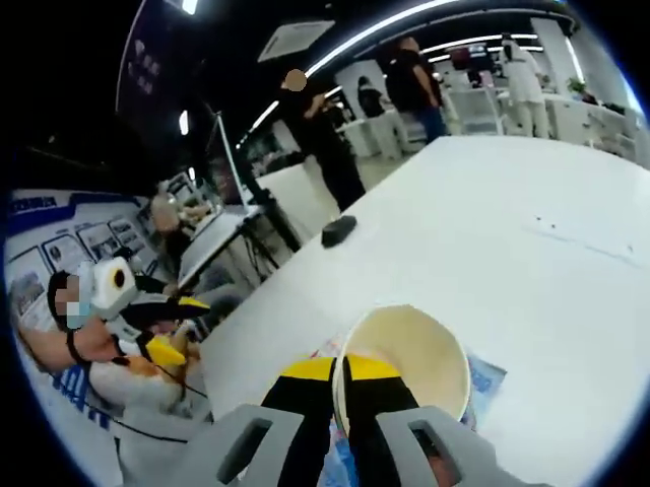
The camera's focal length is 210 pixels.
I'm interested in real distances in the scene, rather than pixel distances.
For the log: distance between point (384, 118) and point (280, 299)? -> Approximately 317.7 cm.
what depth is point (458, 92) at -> It's roughly 150.5 cm from the lens.
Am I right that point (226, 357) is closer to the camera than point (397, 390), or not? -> No.
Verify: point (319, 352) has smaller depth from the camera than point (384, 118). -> Yes.
